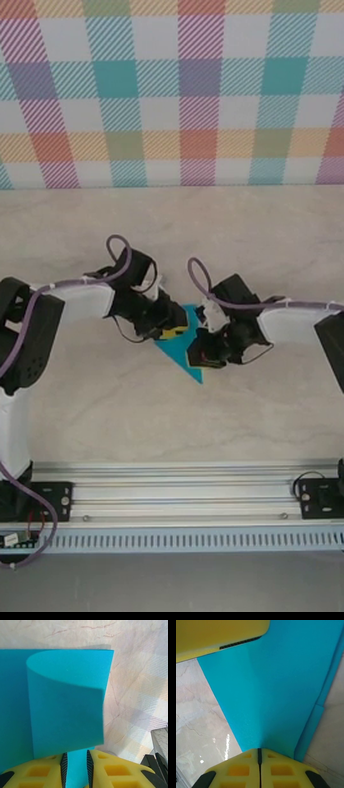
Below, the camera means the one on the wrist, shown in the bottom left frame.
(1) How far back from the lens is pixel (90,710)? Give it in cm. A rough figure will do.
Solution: 9 centimeters
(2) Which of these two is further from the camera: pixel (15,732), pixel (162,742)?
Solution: pixel (162,742)
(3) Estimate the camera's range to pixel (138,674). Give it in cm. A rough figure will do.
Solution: 14 centimeters
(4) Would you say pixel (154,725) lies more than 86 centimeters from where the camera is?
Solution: no
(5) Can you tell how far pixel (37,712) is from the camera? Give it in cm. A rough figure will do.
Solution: 6 centimeters
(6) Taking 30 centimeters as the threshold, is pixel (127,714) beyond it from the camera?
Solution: no
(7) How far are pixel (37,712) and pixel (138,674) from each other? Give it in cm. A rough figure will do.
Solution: 11 centimeters
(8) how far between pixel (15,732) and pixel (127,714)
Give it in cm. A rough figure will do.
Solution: 13 centimeters
